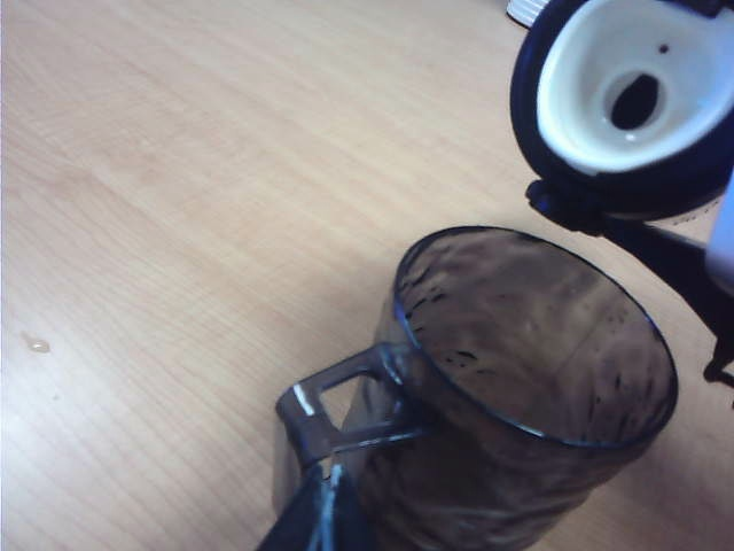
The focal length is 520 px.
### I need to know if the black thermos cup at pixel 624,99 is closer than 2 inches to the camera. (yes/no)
No

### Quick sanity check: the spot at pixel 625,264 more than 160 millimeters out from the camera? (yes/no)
Yes

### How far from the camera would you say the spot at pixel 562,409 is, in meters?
About 0.173 meters

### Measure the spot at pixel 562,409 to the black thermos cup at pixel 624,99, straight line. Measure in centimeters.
About 9.9 centimeters

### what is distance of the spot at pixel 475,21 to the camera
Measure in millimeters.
About 740 millimeters

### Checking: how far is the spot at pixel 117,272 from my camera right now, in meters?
About 0.236 meters

